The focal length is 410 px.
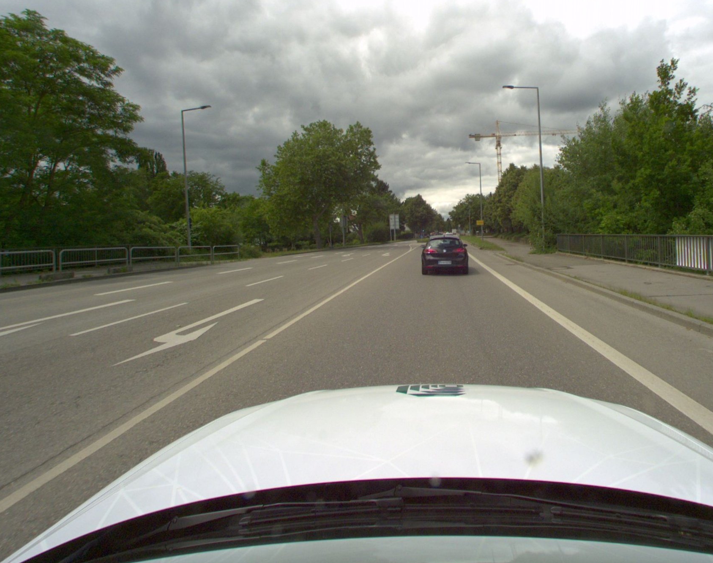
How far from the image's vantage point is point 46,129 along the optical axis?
2101cm

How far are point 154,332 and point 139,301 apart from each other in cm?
397

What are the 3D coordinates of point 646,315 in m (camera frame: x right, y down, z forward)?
(4.99, 0.61, 6.42)

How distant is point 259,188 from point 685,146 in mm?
40248

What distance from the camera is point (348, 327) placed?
713 cm

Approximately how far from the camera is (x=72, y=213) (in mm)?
23087

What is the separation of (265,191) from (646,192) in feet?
125

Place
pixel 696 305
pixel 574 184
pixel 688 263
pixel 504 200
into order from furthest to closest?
pixel 504 200 > pixel 574 184 > pixel 688 263 > pixel 696 305

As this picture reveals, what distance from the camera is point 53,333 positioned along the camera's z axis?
25.8 feet

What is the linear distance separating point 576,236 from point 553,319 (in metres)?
14.0

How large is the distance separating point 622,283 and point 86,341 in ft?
35.4

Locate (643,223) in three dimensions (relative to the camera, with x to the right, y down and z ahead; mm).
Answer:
(12679, -2428, 16056)

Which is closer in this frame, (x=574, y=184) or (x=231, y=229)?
(x=574, y=184)

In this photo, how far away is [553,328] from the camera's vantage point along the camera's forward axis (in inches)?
240

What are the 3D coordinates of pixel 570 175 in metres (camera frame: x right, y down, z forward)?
(11.24, -5.37, 19.42)

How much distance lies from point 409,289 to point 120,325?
256 inches

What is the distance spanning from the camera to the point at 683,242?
989 centimetres

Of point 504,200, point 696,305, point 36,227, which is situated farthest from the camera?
point 504,200

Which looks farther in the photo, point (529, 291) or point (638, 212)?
point (638, 212)

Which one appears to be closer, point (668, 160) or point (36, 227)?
point (668, 160)

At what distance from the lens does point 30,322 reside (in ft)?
29.1

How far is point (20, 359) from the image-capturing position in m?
6.37

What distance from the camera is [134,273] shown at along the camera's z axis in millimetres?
18941
